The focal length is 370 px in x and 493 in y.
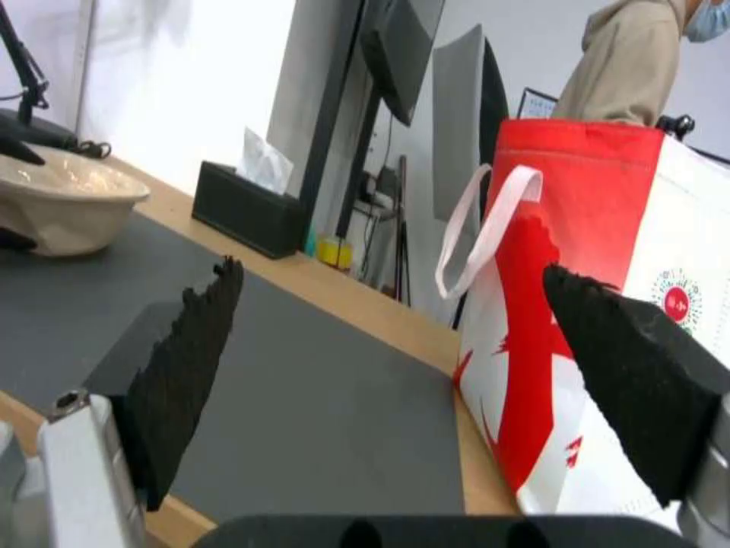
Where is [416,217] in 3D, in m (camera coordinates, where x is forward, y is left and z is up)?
(2.994, -0.403, 0.353)

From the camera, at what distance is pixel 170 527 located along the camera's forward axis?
0.255 meters

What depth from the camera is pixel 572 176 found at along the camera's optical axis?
326 millimetres

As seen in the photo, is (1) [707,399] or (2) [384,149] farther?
(2) [384,149]

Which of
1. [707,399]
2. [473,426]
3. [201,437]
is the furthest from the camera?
[473,426]

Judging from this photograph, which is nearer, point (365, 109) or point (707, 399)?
point (707, 399)

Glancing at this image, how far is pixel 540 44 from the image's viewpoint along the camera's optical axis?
2.716 metres

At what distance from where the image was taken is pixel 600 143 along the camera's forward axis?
1.026 feet

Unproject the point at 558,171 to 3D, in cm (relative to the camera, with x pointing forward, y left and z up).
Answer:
(33.4, -17.5, 7.1)

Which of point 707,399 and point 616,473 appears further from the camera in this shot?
point 616,473

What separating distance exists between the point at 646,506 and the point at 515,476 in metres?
0.104

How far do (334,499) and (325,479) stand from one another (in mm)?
17

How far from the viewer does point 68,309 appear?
0.360 meters

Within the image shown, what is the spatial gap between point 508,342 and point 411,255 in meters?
2.682

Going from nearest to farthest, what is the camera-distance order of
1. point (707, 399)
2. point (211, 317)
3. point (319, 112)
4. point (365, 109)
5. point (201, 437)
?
point (707, 399)
point (211, 317)
point (201, 437)
point (319, 112)
point (365, 109)

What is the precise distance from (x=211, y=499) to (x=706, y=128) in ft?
11.368

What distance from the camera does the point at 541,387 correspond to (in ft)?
1.098

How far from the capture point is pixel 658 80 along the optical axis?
87.7 cm

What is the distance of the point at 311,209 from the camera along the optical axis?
1.093 metres

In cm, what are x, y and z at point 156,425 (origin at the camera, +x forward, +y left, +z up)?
(8.1, 4.6, -2.5)

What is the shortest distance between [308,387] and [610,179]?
33.0cm

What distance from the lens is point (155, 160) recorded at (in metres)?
0.965

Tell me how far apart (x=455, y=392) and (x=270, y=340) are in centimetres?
27.9
